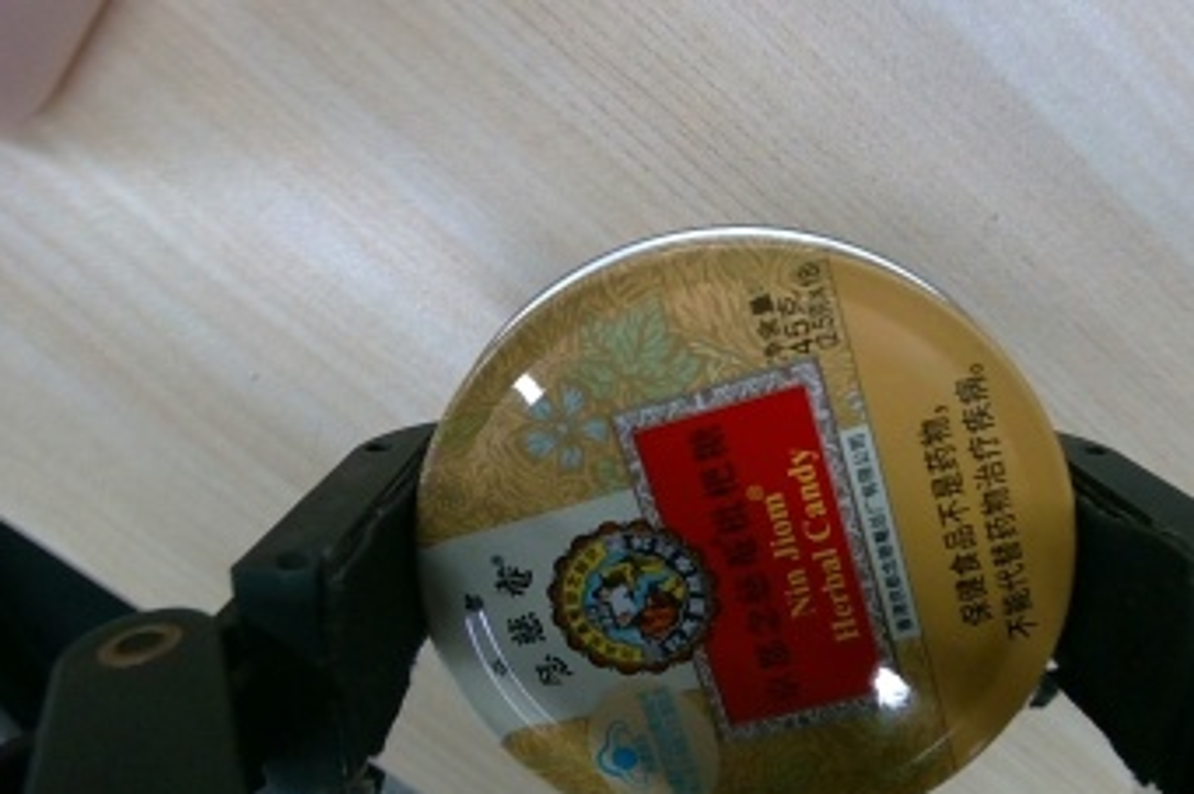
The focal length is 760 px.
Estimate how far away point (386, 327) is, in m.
0.144
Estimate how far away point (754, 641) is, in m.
0.073
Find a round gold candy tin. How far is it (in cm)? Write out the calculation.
Pixel: (744, 508)
Edge pixels: (421, 531), (1073, 531)
Apparent size = 1073 - 421 = 652 px
Actual size ≈ 6.2 cm
Distance from the camera = focal length × actual size / apparent size = 760 × 6.2 / 652 = 7.2 cm
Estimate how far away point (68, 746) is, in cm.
4.8
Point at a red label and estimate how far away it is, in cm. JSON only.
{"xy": [733, 459], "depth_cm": 6.9}
